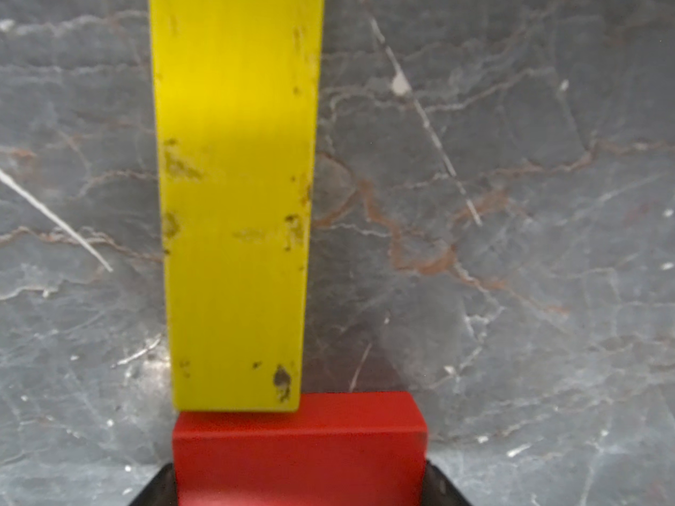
Prompt: The surface at (97, 380) is how far from the camera?
Response: about 8.4 cm

Prompt: Depth of the short red block at (299, 465) from the viewer?
Response: about 7.9 cm

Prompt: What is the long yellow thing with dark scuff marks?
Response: A long rectangular block

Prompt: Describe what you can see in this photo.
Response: A long yellow block with dark scuff marks and a red block are seen from above, with the yellow one's end overlapping the red one's edge. The red block is between two dark gripper fingertips at the bottom of the view. Behind them is a grey, marble-like surface with white and rusty brown veins.

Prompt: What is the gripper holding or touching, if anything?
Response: The gripper appears to be holding a red block between its dark fingers.

